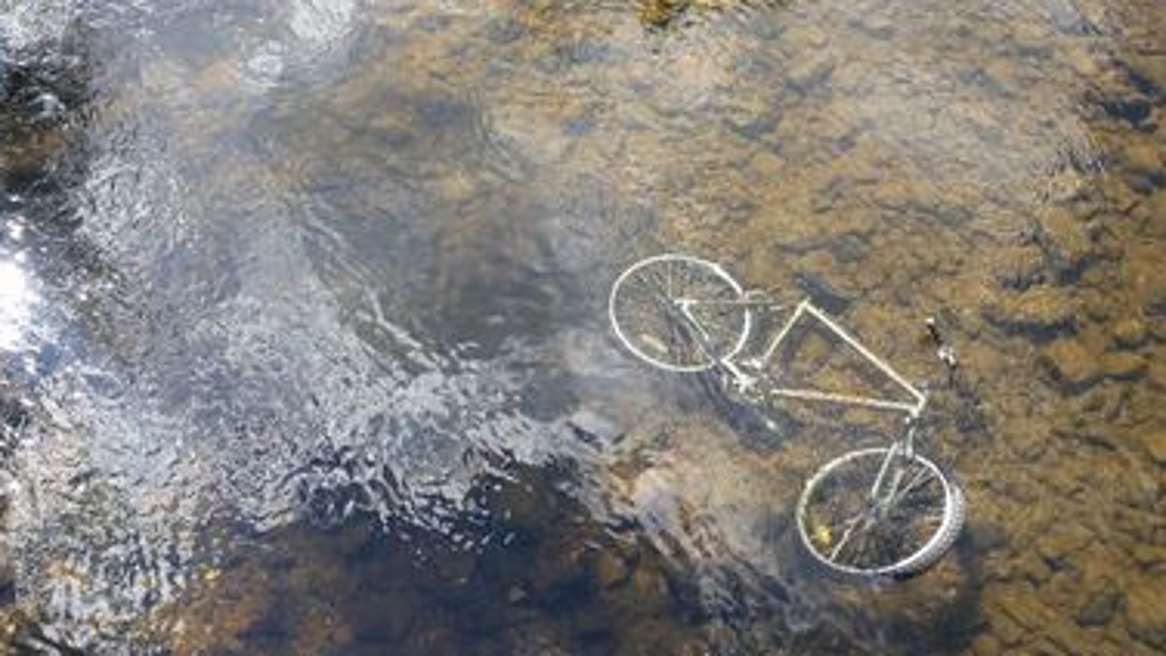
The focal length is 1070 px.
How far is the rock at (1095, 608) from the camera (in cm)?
639.8
